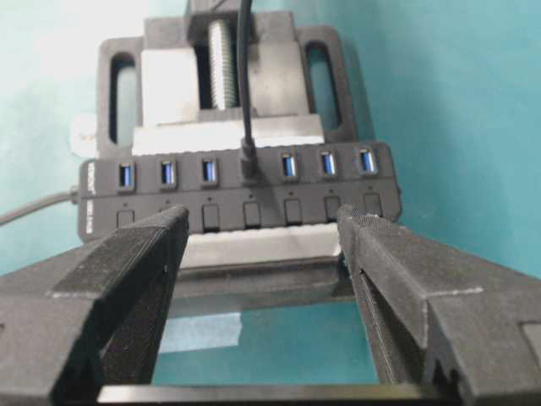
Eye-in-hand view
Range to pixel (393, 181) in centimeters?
28.4 centimeters.

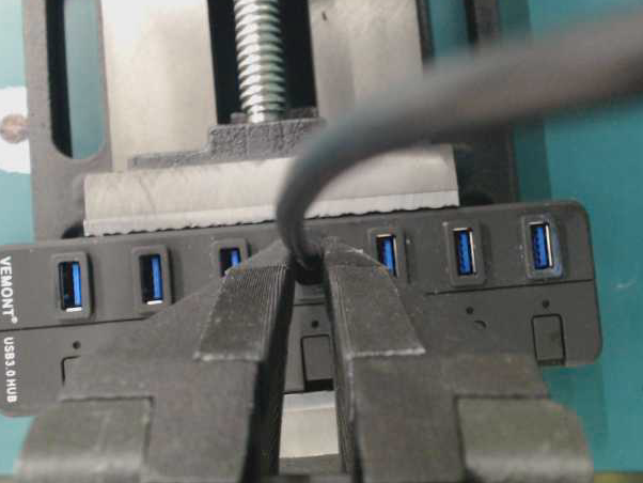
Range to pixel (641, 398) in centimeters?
23.9 centimeters.

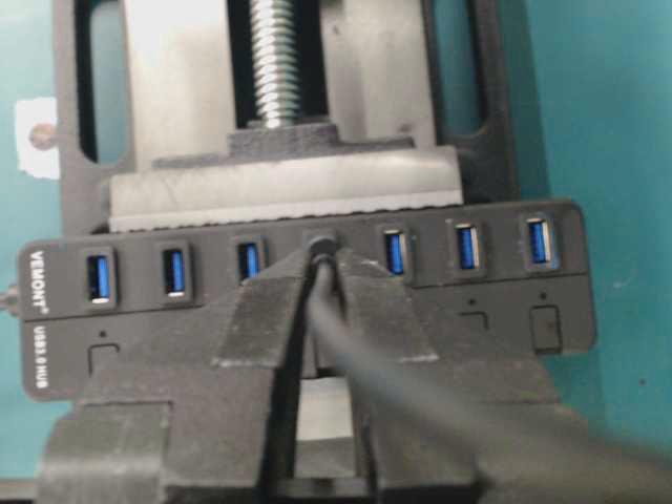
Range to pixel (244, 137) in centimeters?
20.1 centimeters.

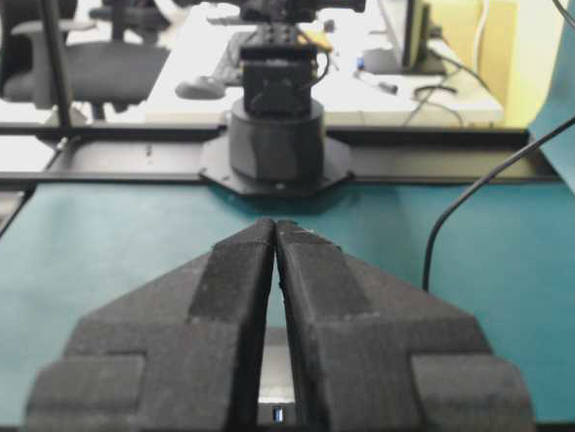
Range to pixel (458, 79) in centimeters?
123.3 centimeters.

